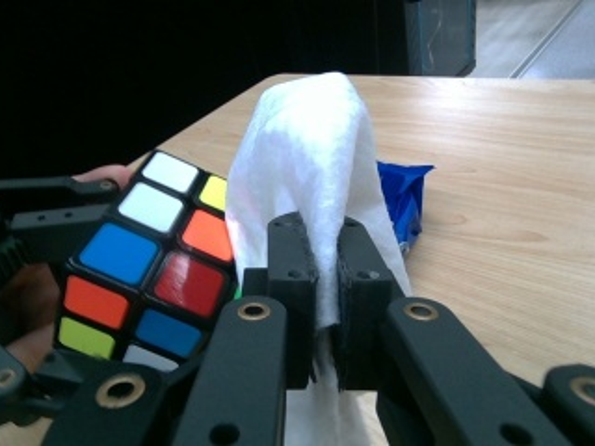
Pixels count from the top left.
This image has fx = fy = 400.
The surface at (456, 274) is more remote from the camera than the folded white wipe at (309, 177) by 6.5in.
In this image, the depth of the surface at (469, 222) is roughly 11.6in.
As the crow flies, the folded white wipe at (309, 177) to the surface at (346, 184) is 0.4in.
